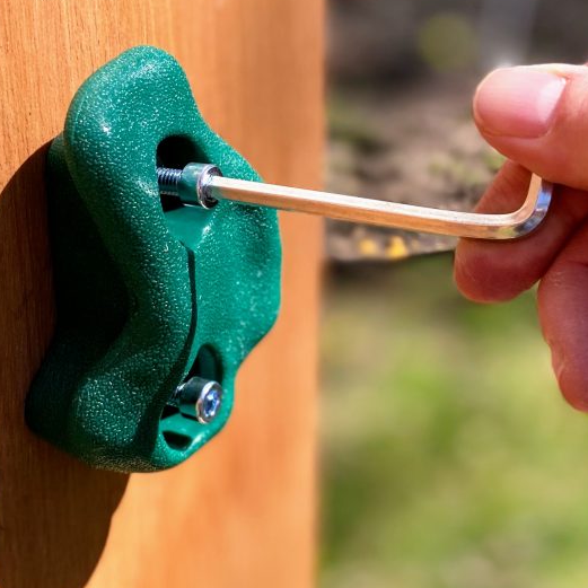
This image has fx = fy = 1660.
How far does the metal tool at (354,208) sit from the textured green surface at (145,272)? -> Approx. 4.9 centimetres
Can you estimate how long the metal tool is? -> Approx. 8.5 centimetres
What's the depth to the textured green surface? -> Approx. 35.7 centimetres
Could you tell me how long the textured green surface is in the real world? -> Approx. 9.3 centimetres
